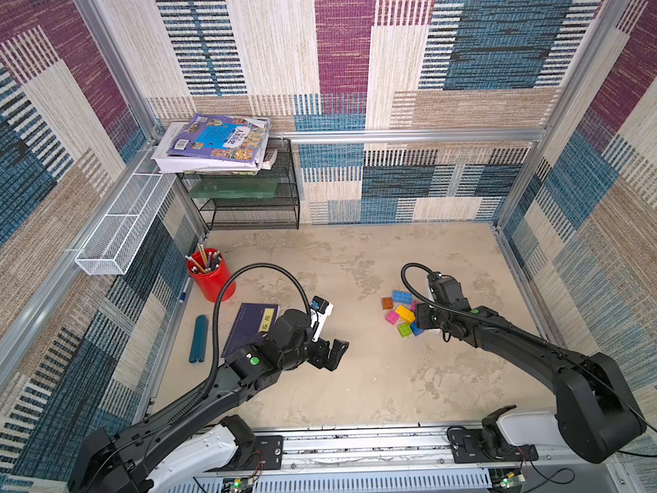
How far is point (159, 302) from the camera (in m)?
0.982
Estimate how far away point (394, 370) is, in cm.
87.6
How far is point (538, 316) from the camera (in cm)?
103.1
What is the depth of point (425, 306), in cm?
81.4
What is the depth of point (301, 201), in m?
1.179
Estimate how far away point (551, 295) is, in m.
0.997
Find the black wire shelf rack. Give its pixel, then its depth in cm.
(269, 196), 96.2 cm
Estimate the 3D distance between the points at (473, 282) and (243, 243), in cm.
84.4
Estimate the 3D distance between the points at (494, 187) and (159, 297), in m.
1.213
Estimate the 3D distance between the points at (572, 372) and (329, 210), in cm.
93.3
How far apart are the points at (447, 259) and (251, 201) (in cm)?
75.7
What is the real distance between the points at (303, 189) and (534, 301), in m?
0.897
